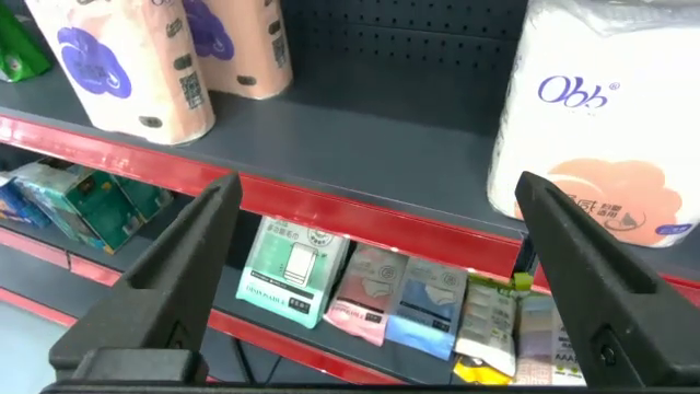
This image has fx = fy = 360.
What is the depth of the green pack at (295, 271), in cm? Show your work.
Real size ≈ 17.9 cm
Opposite edges: (250, 254), (332, 285)
Size in pixels = √((332 - 250)² + (285 - 254)²) = 88 px
Depth = focal length · real size / size in pixels = 360 · 17.9 / 88 = 73.2 cm
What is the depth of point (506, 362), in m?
0.591
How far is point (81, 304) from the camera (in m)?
1.134
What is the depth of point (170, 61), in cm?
35.6
